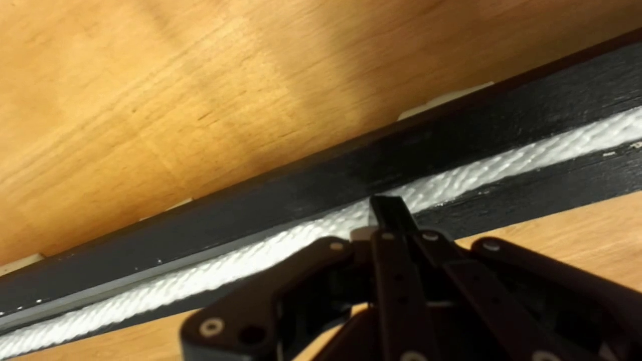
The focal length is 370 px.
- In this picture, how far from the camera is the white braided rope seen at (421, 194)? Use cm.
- 17.6 centimetres.
